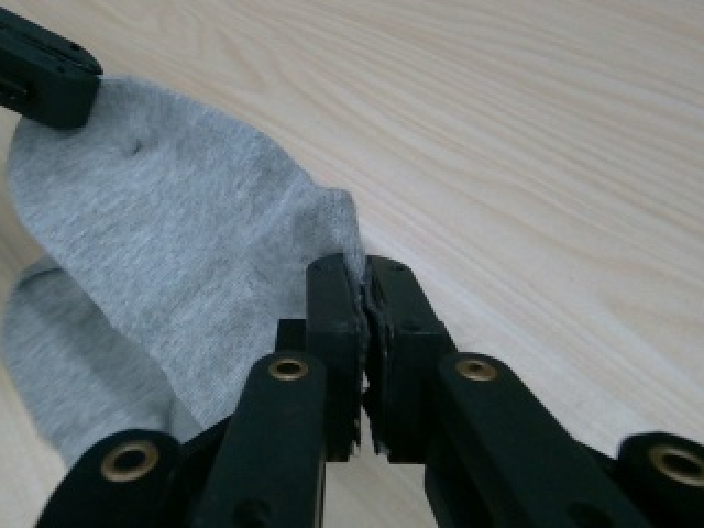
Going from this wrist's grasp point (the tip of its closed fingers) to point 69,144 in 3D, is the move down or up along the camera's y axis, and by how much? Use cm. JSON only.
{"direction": "up", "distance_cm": 5.0}

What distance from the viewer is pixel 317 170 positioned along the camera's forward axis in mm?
235

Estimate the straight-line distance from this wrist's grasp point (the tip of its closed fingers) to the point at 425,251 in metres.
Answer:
0.102

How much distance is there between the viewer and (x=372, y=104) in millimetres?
257

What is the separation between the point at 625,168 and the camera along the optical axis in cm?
22.7

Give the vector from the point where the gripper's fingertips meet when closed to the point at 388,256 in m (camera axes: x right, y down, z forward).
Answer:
(0.016, -0.010, 0.096)

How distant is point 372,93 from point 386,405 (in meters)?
0.218

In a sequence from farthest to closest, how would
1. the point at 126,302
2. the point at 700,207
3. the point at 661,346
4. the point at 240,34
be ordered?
the point at 240,34, the point at 700,207, the point at 661,346, the point at 126,302

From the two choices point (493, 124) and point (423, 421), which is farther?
point (493, 124)

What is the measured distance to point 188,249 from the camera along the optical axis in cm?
15.7

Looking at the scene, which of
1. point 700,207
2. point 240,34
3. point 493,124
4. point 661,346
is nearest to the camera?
point 661,346

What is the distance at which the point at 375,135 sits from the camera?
245mm

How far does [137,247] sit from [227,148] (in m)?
0.047

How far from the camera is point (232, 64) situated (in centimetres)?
28.1

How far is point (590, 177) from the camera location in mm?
225

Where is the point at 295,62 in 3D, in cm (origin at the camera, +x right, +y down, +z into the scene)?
(-3.3, -11.8, 27.8)

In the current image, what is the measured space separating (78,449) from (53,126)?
117 mm

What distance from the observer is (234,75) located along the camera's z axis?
0.903 feet

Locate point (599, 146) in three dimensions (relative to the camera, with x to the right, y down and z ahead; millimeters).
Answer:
(116, -56, 235)

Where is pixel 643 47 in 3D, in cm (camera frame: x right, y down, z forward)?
(15.6, -11.7, 26.9)

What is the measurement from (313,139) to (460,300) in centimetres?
11.2

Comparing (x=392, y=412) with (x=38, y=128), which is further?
(x=38, y=128)

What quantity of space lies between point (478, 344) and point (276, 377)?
136 millimetres

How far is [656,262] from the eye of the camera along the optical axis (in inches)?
7.95

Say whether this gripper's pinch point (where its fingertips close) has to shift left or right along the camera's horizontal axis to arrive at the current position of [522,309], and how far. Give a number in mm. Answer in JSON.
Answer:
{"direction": "right", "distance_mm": 67}

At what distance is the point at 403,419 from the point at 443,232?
0.481 feet

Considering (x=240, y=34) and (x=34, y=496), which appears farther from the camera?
(x=240, y=34)
